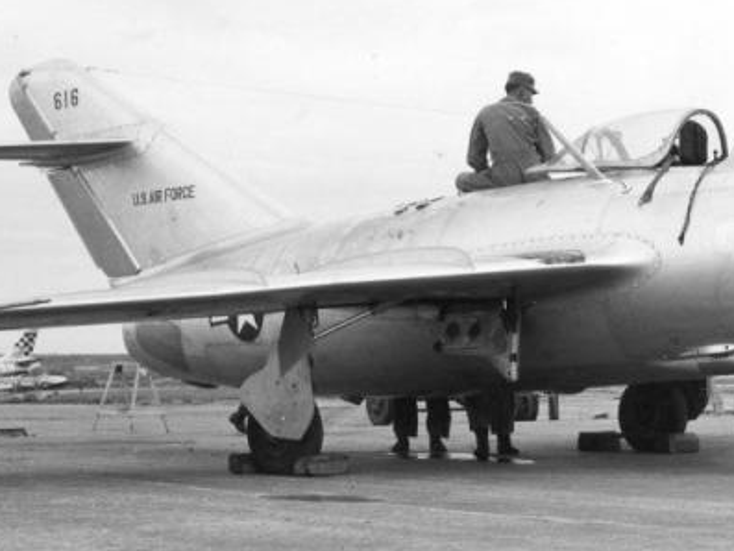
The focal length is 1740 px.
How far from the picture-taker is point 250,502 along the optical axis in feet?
35.0

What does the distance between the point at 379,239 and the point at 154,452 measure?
354cm

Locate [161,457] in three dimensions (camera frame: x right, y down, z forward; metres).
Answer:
(-1.91, 1.70, 16.52)

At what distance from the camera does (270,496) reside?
11.1 meters

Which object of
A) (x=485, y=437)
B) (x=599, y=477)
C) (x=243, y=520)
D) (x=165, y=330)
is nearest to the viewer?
(x=243, y=520)

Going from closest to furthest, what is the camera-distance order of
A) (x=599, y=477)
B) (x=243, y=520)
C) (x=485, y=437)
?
1. (x=243, y=520)
2. (x=599, y=477)
3. (x=485, y=437)

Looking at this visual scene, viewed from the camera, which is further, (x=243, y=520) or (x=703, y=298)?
(x=703, y=298)

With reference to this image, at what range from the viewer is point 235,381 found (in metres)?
17.6

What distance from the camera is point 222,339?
17.3 metres

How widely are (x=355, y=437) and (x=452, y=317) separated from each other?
22.9 ft

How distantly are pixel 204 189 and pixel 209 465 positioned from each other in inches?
175

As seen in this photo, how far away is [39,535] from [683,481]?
16.8 feet

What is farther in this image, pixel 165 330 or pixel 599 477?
pixel 165 330

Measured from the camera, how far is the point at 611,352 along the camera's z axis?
1363 centimetres

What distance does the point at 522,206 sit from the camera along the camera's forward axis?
14.5 metres

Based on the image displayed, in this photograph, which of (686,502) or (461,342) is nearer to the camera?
(686,502)

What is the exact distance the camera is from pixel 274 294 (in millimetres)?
13223

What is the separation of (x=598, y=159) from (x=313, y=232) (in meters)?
3.87

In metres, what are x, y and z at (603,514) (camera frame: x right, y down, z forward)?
(1.29, 1.31, 9.45)

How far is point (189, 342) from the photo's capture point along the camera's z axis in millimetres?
17729

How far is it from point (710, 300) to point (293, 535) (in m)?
5.25

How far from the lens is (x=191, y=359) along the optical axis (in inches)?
702

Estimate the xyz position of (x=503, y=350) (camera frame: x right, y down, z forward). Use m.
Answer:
(1.12, 0.61, 14.19)
